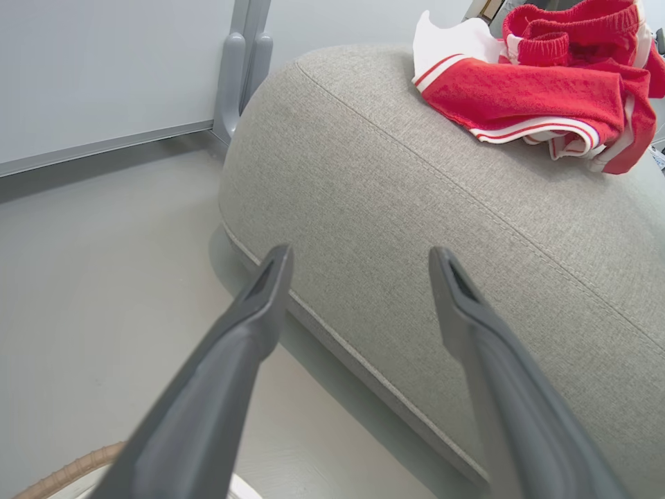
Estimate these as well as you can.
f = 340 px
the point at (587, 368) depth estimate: 9.5 in
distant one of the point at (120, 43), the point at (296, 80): the point at (120, 43)
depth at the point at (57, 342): 15.0 in
